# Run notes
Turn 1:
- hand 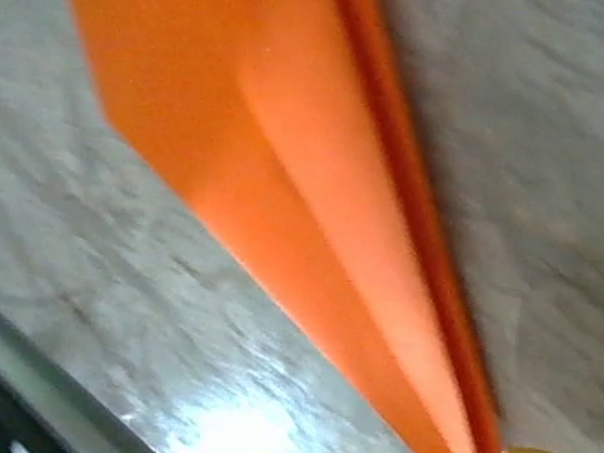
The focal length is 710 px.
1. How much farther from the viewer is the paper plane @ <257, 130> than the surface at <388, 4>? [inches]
1.2 inches
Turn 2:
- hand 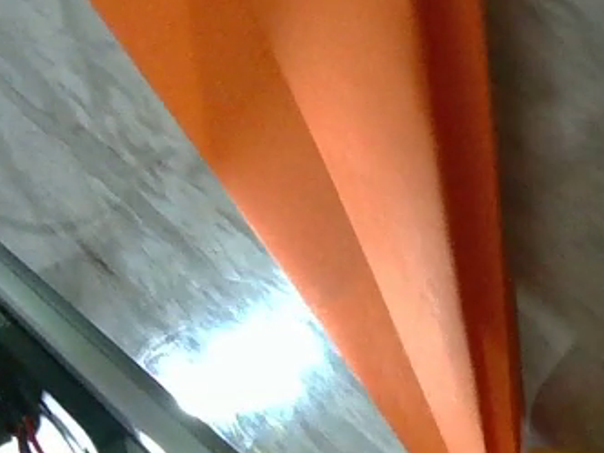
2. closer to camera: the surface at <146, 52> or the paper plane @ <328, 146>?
the paper plane @ <328, 146>
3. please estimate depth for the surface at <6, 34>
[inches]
6.9 inches
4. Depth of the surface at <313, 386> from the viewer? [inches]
5.3 inches
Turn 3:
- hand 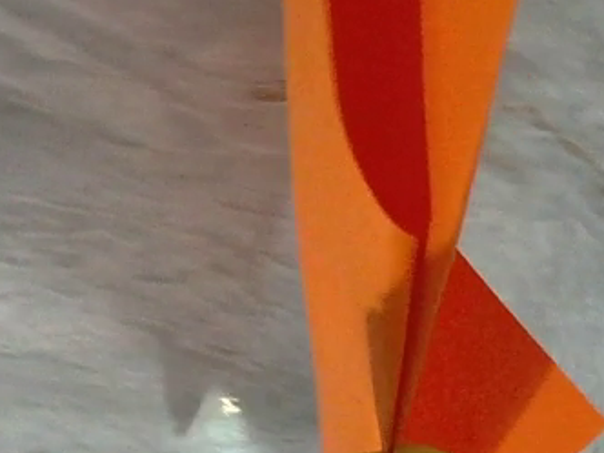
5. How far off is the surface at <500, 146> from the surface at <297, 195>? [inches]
2.4 inches
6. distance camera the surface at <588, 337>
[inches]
9.0 inches
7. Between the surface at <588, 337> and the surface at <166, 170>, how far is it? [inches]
6.0 inches
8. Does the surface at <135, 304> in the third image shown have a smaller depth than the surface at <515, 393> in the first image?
no
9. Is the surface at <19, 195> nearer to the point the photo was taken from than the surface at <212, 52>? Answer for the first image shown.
no
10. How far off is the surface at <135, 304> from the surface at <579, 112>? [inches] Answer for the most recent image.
5.1 inches
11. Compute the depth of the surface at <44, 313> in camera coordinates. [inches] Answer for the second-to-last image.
10.8 inches
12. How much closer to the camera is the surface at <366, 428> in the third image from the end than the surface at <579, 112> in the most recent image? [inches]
2.1 inches
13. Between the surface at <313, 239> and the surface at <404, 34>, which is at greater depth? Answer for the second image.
the surface at <313, 239>
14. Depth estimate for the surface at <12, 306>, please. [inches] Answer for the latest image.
6.0 inches
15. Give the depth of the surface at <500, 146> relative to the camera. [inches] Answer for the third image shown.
7.3 inches
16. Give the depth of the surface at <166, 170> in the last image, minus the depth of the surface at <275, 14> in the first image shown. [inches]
1.3 inches
